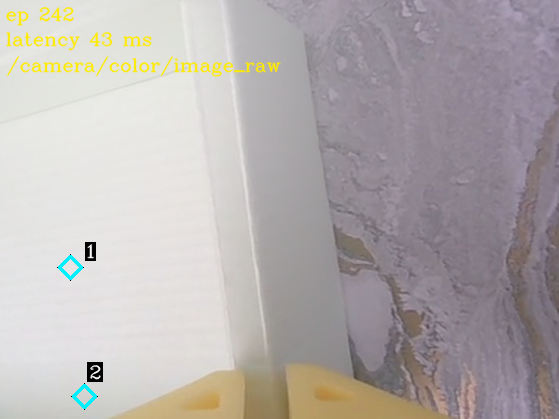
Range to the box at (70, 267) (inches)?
6.3 inches
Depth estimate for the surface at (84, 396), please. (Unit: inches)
6.5 inches
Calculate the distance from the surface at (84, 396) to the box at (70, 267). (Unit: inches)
1.5 inches
